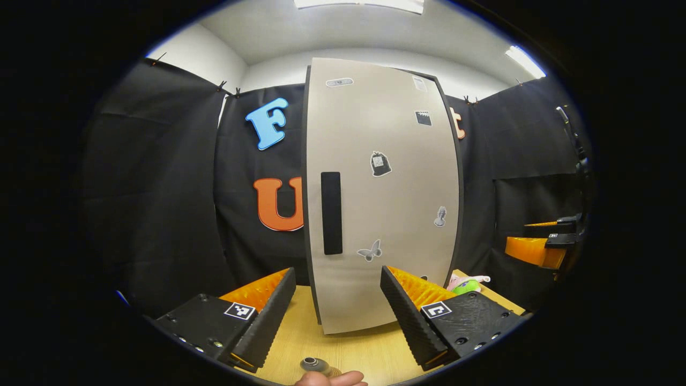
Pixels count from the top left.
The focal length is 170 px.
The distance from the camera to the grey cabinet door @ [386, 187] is 34.7 cm.
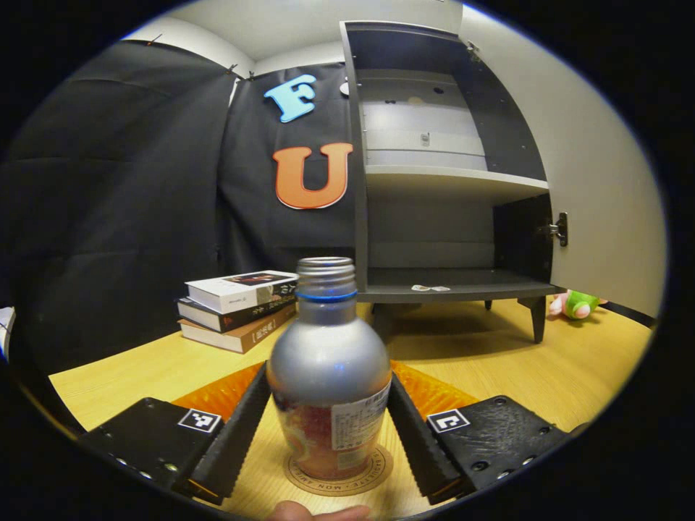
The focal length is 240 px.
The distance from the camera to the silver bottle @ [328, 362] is 9.2 cm.
